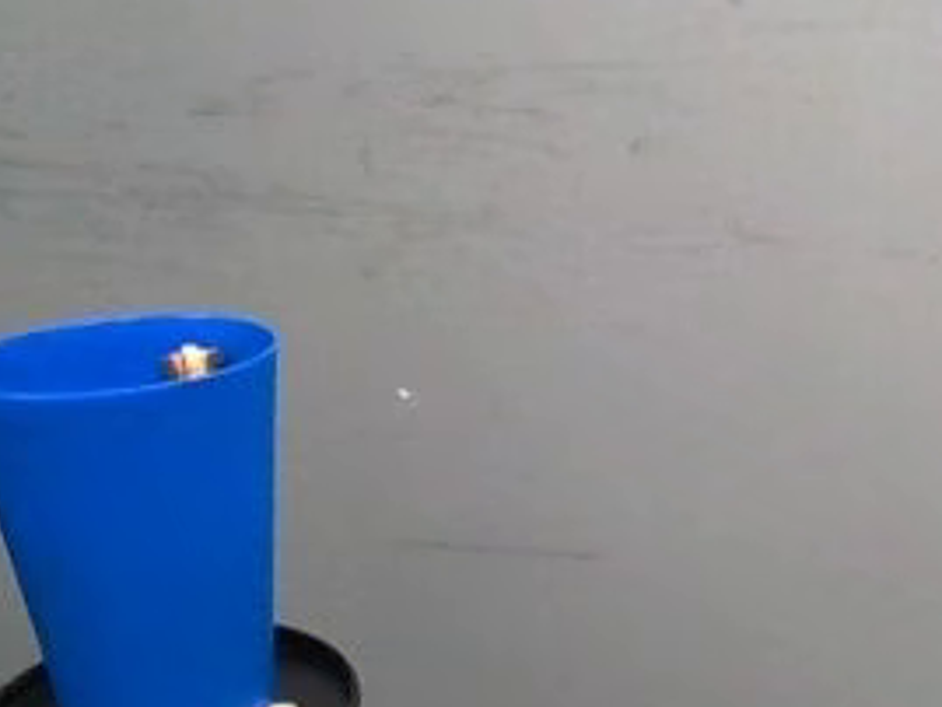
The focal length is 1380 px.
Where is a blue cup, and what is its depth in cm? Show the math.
Position in the image: (134, 474)
Edges: (5, 535), (271, 535)
Apparent size = 271 - 5 = 266 px
Real size: about 5.0 cm
Distance = focal length * real size / apparent size = 1380 * 5.0 / 266 = 25.9 cm
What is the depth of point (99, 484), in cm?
24.9
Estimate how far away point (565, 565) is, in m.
0.786
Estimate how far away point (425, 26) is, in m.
0.703
